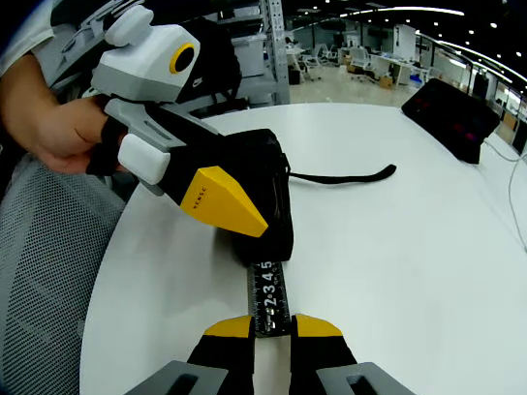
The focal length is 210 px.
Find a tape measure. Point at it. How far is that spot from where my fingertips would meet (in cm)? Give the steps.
Where the fingertips would meet: pixel (279, 306), depth ≈ 12.5 cm
Tape measure: pixel (269, 313), depth ≈ 11.3 cm
Forward = object depth - fingertip depth = 11.3 - 12.5 = -1.2 cm
Right of the fingertips ≈ -0.6 cm
Down from the fingertips ≈ -0.2 cm
Total distance = √(forward² + right² + down²) = √((-1.2)² + (-0.6)² + (-0.2)²) = 1.4 cm
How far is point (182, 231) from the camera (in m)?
0.20
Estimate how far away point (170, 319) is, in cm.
13.5
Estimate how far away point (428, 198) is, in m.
0.20
